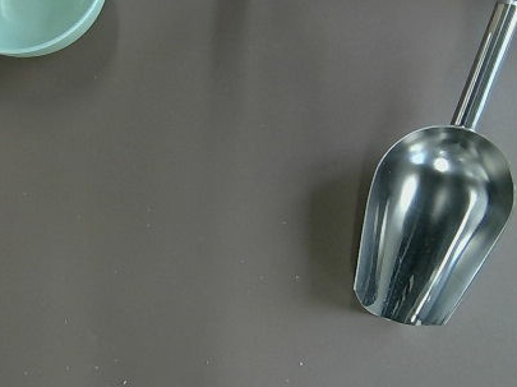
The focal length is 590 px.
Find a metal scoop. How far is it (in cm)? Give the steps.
Location: (441, 194)
Edges: (409, 135), (514, 198)
Apparent span = √((514 - 409)² + (198 - 135)²) = 122 px
True span ≈ 8.3 cm
Distance from the camera = focal length · true span / apparent span = 590 · 8.3 / 122 = 40.1 cm
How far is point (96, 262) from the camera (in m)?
0.459
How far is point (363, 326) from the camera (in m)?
0.442
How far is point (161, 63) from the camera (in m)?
0.473
